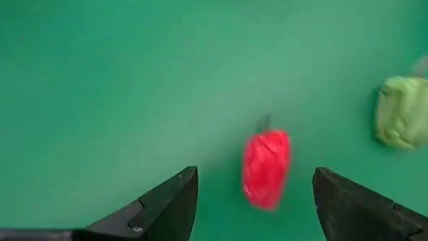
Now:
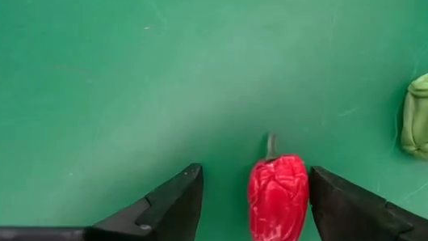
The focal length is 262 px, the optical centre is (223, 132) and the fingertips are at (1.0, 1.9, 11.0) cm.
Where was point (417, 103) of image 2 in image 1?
[386, 98]
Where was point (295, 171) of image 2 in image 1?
[282, 141]
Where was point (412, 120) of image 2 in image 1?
[382, 113]
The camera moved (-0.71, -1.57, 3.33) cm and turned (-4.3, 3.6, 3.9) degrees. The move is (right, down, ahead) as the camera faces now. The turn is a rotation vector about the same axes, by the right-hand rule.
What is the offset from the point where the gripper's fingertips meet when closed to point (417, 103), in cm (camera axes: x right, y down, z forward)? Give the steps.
In image 1: (386, 98)
Lens distortion: small
Corrected for the turn = (386, 98) rotated by (4.3, -3.6, -3.9) degrees = (363, 69)
Disparity in x = 363 − 417 = -54 px
Pixels from centre = 363 − 223 = 140 px
Depth = (focal length × move right − pixels from centre × move ahead) ÷ disparity = (262 × (-0.71) − 140 × 3.33) ÷ (-54) = (-186.02 − 466.2) ÷ (-54) = -652.22 ÷ (-54) = 12.1 cm
Right of the camera = (x − centre x) × depth ÷ focal length = (417 − 223) × 12.1 ÷ 262 = 9.0 cm
Down from the camera = (y − centre y) × depth ÷ focal length = (103 − 132) × 12.1 ÷ 262 = -1.3 cm
From the fingertips = (right, down, depth) − fingertips = (9.0, -1.3, 12.1) − (1.0, 1.9, 11.0) = (8.0, -3.2, 1.1) cm
If I closed now, would that point be between the fingertips? no
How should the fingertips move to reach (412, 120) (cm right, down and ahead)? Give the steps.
In image 1: (382, 113)
Lens distortion: small
Corrected for the turn = (382, 113) rotated by (4.3, -3.6, -3.9) degrees = (359, 84)
Disparity in x = 359 − 412 = -53 px
Pixels from centre = 359 − 223 = 136 px
Depth = (focal length × move right − pixels from centre × move ahead) ÷ disparity = (262 × (-0.71) − 136 × 3.33) ÷ (-53) = (-186.02 − 452.88) ÷ (-53) = -638.9 ÷ (-53) = 12.1 cm
Right of the camera = (x − centre x) × depth ÷ focal length = (412 − 223) × 12.1 ÷ 262 = 8.7 cm
Down from the camera = (y − centre y) × depth ÷ focal length = (120 − 132) × 12.1 ÷ 262 = -0.6 cm
From the fingertips = (right, down, depth) − fingertips = (8.7, -0.6, 12.1) − (1.0, 1.9, 11.0) = (7.7, -2.5, 1.1) cm
If I closed now, would that point be between the fingertips? no
